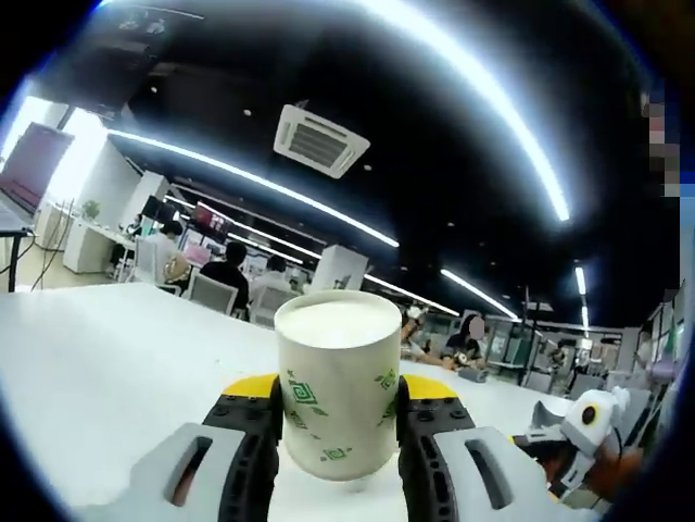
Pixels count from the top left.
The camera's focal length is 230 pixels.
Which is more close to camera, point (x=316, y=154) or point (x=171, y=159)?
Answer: point (x=316, y=154)
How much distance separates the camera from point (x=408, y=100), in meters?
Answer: approx. 1.5 m
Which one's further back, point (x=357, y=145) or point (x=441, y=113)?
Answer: point (x=357, y=145)
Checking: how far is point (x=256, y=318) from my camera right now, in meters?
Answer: approx. 2.4 m
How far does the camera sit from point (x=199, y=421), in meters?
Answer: approx. 0.2 m
